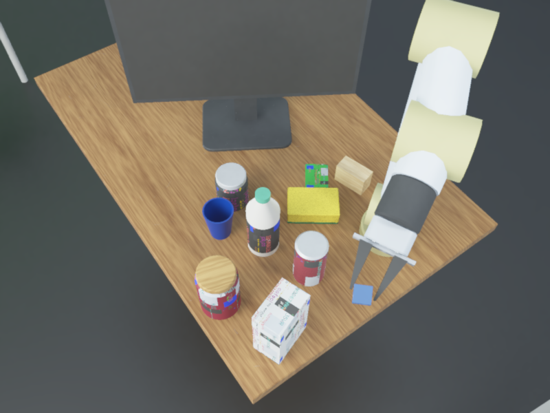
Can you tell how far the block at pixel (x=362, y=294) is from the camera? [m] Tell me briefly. The depth of the block at pixel (x=362, y=294) is 0.75 meters.
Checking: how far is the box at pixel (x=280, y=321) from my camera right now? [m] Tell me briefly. The box at pixel (x=280, y=321) appears at a camera distance of 0.97 meters.
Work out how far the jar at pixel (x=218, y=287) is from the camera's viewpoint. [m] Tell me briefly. Relative to the camera, the jar at pixel (x=218, y=287) sits at a depth of 1.03 meters.
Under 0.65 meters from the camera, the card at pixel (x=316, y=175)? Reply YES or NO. NO
